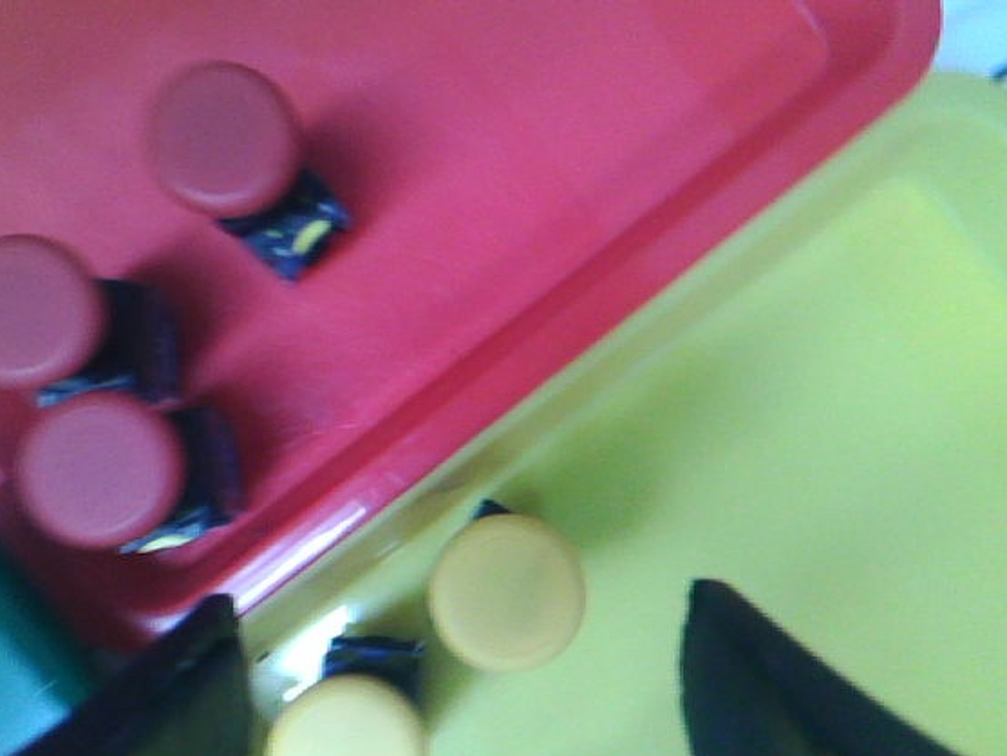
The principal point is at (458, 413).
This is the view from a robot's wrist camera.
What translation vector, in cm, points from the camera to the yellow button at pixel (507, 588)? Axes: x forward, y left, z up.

(21.7, -1.2, -4.3)

